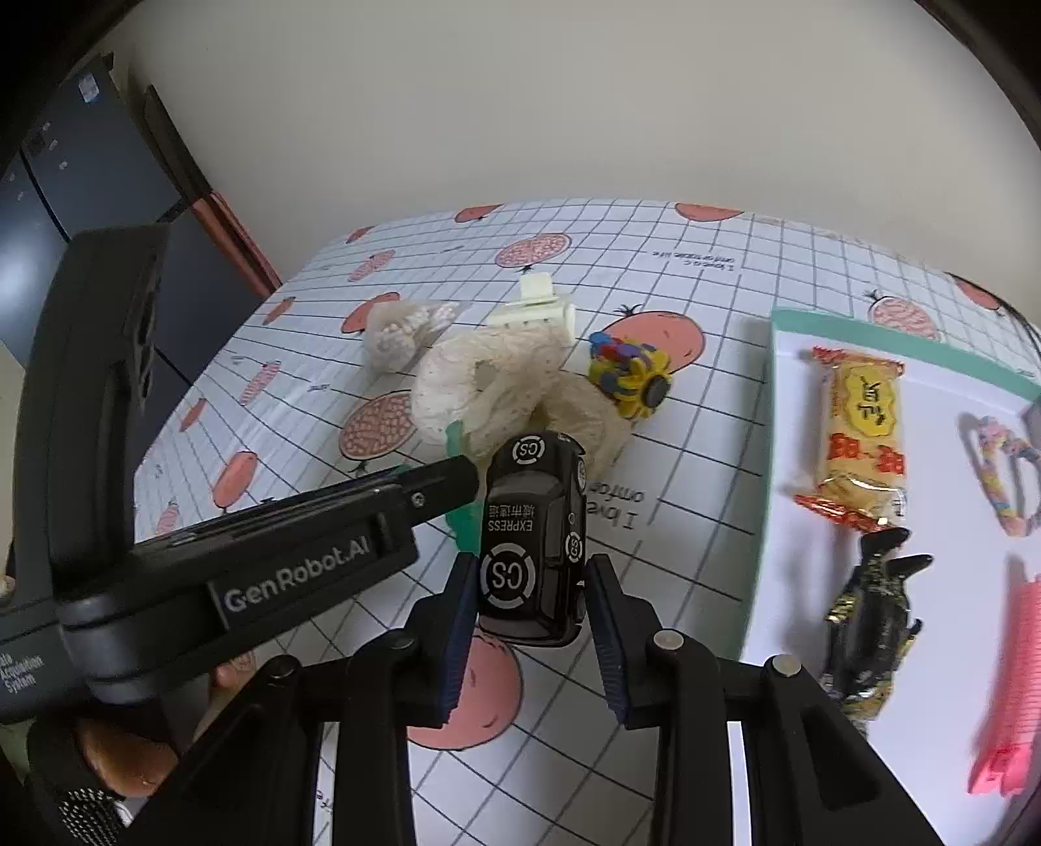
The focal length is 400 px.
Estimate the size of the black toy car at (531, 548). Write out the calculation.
Physical size ≈ 6.8 cm
Endpoints: (530, 644), (533, 432)
Size in pixels = √((533 - 530)² + (644 - 432)²) = 212 px
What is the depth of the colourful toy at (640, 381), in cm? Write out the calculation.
Physical size ≈ 4.0 cm
Endpoints: (589, 368), (669, 389)
Size in pixels = √((669 - 589)² + (389 - 368)²) = 83 px
Distance = focal length × physical size / size in pixels = 400 × 4.0 / 83 = 19.3 cm
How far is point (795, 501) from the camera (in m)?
0.138
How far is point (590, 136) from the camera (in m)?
0.330
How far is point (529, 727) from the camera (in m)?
0.137
